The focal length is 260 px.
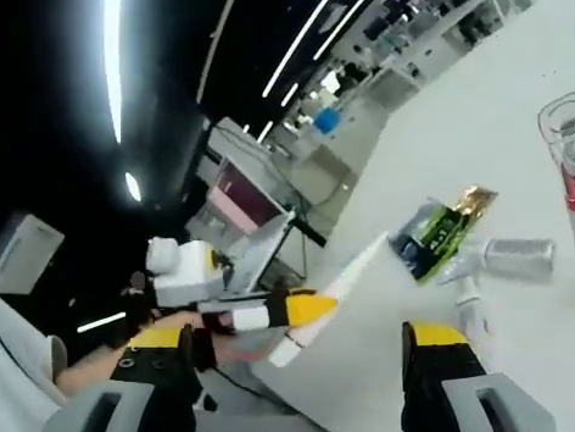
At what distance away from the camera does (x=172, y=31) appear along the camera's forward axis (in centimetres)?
205.4

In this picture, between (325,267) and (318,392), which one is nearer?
(318,392)

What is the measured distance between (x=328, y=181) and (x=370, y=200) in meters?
3.254

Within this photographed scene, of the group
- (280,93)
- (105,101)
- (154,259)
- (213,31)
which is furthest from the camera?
(280,93)

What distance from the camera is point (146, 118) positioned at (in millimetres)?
649

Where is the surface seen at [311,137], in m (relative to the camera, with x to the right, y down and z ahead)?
(0.319, -1.071, 3.397)

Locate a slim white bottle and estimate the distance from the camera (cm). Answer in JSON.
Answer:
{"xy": [470, 303], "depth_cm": 19.6}

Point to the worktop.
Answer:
[520,162]

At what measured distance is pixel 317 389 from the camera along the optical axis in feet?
1.081

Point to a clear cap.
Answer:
[570, 116]

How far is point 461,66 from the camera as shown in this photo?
676 mm

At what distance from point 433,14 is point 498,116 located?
392.3 cm

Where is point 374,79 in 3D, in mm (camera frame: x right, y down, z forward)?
(679, -1072, 1751)

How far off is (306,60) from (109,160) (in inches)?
173.43

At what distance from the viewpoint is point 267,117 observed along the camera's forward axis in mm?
5567

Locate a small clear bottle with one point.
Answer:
[513,255]

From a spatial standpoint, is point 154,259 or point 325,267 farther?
point 325,267

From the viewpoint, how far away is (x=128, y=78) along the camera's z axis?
6.877 ft

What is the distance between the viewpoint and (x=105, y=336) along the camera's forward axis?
384.5 cm

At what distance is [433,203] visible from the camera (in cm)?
40.8

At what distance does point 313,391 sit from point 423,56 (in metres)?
2.457
